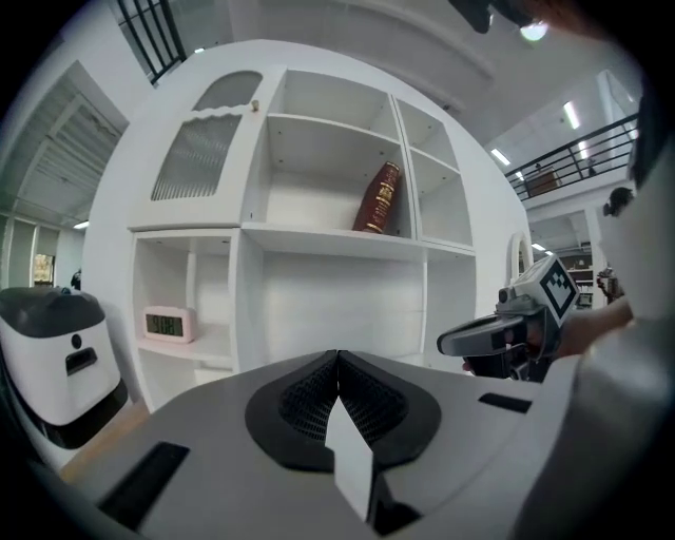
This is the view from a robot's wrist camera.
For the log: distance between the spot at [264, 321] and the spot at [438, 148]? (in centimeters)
Around 104 cm.
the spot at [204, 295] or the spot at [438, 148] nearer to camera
The spot at [204, 295].
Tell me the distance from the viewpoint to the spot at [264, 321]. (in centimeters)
Around 54 cm.
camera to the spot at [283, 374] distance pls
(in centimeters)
Around 6 cm.
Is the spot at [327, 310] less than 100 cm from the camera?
Yep.
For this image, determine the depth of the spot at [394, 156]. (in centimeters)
Around 42 cm.
